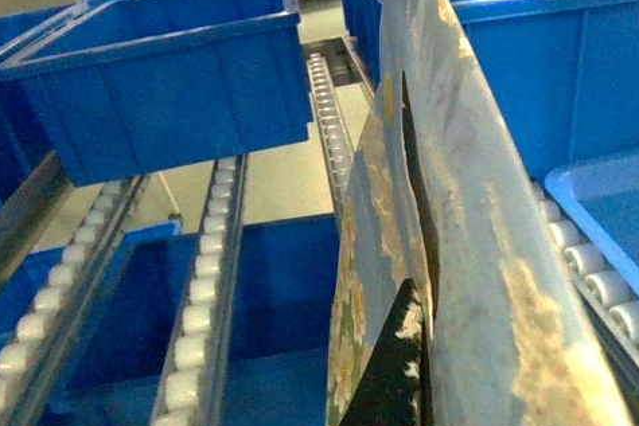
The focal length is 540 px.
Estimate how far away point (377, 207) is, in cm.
14.4
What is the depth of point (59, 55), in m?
0.601
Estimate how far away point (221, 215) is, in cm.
58.9
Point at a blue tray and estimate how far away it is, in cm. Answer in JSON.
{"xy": [117, 114], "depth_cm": 64.3}
